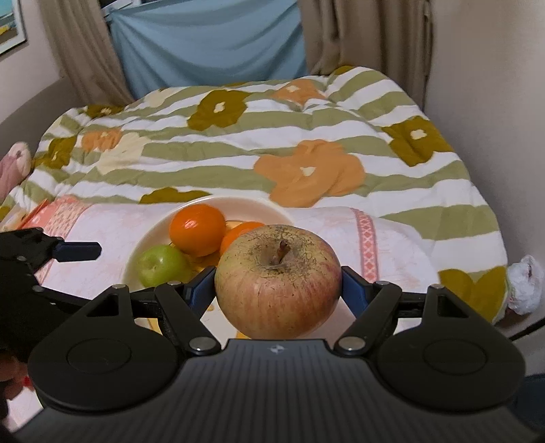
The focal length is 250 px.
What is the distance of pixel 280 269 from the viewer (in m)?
0.11

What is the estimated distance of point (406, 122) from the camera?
0.72 meters

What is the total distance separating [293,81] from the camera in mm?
1018

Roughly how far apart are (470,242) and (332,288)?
462 millimetres

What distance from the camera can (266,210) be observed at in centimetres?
27.0

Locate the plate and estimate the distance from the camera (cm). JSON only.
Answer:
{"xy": [252, 204], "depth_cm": 27.7}

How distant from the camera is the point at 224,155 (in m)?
0.72

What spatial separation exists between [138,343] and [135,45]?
1.72m

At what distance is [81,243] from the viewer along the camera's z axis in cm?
18.7

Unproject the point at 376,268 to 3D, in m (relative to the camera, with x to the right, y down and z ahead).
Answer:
(0.101, 0.057, 0.239)

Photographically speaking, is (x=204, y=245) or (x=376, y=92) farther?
(x=376, y=92)

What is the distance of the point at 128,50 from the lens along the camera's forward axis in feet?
3.78

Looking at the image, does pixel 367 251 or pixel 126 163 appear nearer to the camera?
pixel 367 251

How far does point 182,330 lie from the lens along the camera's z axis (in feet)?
0.20

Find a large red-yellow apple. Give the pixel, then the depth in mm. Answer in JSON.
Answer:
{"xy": [278, 279], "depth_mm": 108}

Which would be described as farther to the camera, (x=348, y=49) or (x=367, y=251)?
(x=348, y=49)

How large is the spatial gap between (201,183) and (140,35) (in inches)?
48.92

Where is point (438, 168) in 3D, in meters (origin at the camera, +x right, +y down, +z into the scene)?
(0.401, -0.108, 0.533)

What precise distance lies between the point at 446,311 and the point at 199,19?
5.085 ft
